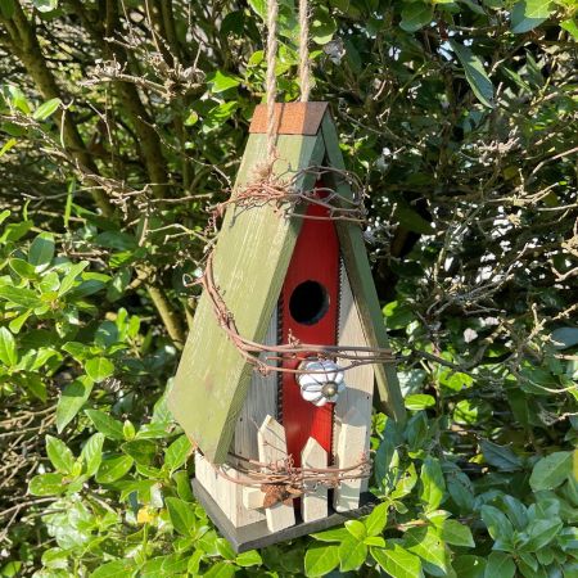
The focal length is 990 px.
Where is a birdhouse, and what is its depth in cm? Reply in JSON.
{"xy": [285, 342], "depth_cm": 77.7}
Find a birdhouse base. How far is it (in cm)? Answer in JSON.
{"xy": [261, 529], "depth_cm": 80.8}
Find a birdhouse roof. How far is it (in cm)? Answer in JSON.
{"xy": [263, 280], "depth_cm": 73.3}
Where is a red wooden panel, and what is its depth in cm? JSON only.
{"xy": [317, 333], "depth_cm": 80.2}
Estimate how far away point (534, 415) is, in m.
1.08
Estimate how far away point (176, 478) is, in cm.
92.1
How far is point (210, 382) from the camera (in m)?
0.79
